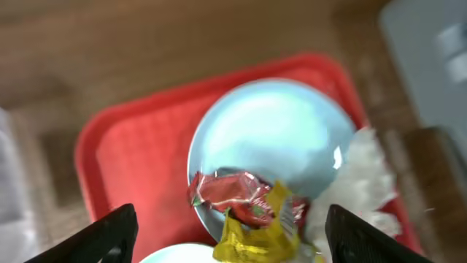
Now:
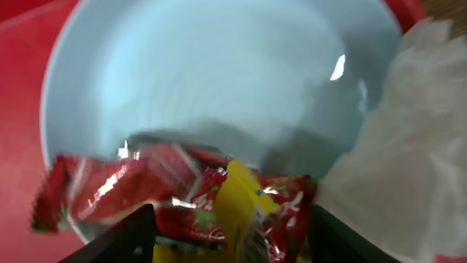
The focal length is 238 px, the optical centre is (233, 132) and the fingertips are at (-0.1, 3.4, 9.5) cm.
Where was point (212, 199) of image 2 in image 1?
[263, 200]
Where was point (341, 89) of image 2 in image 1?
[324, 156]
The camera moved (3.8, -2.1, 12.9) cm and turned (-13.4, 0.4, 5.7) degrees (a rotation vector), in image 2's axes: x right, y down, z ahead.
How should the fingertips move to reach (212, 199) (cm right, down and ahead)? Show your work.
Match in image 1: (263, 200)
Lens distortion: small
Without the rotation = (263, 200) rotated by (13.4, -0.4, -5.7) degrees = (264, 140)
Parallax in y = 140 − 199 = -59 px
Pixels from centre = 140 − 132 = 8 px
Depth = (focal length × move down − pixels from centre × move ahead) ÷ parallax = (238 × (-2.1) − 8 × 12.9) ÷ (-59) = (-499.8 − 103.2) ÷ (-59) = -603 ÷ (-59) = 10.2 cm
Right of the camera = (x − centre x) × depth ÷ focal length = (212 − 233) × 10.2 ÷ 238 = -0.9 cm
Down from the camera = (y − centre y) × depth ÷ focal length = (199 − 132) × 10.2 ÷ 238 = 2.9 cm
Offset = (right, down, depth) − fingertips = (-0.9, 2.9, 10.2) − (-0.1, 3.4, 9.5) = (-0.8, -0.5, 0.7) cm
If I closed now, would that point be between the fingertips? maybe
